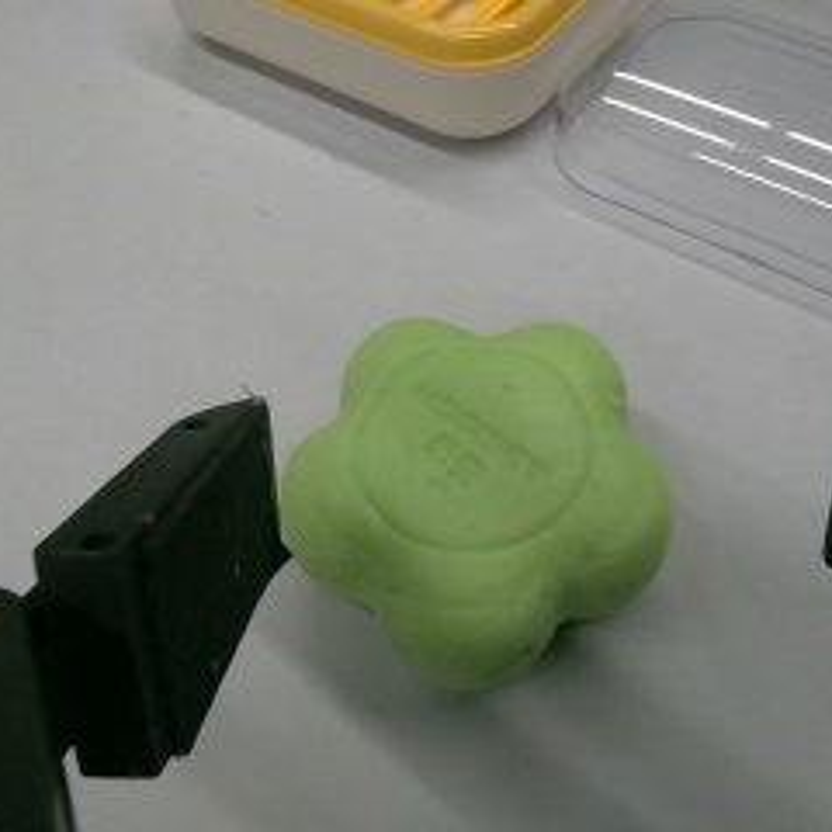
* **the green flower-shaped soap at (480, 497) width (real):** 63 mm.
